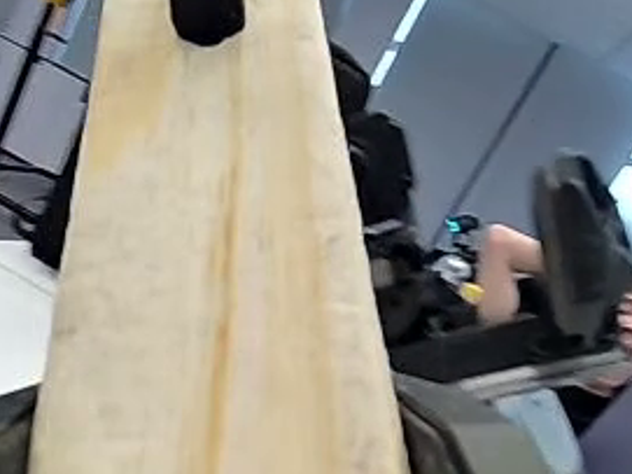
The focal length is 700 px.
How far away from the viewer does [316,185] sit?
0.325ft

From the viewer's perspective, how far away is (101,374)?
0.077 m

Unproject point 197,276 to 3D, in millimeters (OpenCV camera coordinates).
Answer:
(-15, 5, 87)

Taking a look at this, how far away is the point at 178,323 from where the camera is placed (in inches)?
3.22

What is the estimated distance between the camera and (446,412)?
0.072 meters

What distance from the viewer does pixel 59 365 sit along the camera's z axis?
0.256ft

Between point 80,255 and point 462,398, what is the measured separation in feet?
0.166

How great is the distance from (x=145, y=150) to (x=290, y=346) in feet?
0.125

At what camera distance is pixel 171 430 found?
0.235 feet

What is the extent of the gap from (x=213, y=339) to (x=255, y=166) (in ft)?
0.095

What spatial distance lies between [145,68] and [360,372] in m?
0.060

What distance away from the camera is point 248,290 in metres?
0.086

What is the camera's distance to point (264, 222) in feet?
0.306

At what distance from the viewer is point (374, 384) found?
0.258 ft

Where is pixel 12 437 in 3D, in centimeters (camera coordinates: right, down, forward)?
(-3.1, 2.0, 6.8)

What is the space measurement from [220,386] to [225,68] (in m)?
0.055

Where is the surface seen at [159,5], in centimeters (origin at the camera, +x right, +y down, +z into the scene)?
(-2.6, -3.6, 12.3)
